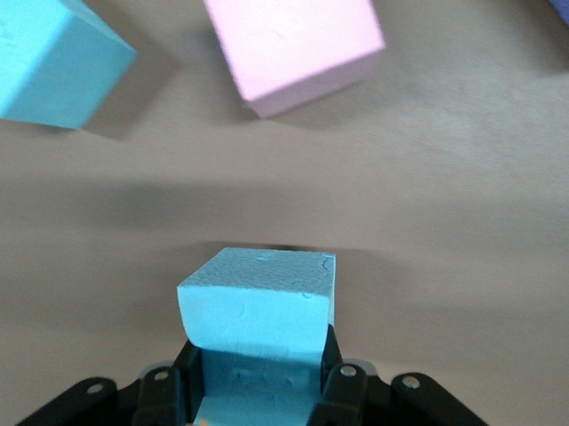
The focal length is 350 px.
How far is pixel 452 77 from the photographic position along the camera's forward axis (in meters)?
0.195

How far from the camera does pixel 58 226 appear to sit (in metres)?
0.229

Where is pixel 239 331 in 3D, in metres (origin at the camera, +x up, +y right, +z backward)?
(-0.043, -0.017, -0.125)

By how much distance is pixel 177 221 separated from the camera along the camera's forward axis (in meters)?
0.221

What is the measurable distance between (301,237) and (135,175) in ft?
0.372

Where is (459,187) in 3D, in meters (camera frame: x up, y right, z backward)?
(0.016, 0.103, -0.203)

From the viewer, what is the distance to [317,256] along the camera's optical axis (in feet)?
0.550

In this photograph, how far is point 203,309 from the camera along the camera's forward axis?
126 millimetres

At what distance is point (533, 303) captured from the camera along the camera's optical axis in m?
0.209

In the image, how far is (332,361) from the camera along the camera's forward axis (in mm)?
124

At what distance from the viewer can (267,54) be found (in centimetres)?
14.5

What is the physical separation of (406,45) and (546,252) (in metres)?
0.148

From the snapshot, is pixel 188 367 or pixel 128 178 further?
pixel 128 178

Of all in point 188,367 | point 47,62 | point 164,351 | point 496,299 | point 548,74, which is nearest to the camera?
point 188,367

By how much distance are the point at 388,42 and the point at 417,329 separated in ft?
0.575

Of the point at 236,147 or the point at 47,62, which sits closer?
the point at 47,62

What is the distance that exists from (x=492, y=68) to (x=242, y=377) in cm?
20.6

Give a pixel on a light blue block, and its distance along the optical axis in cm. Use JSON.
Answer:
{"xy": [258, 311], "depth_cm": 12.2}
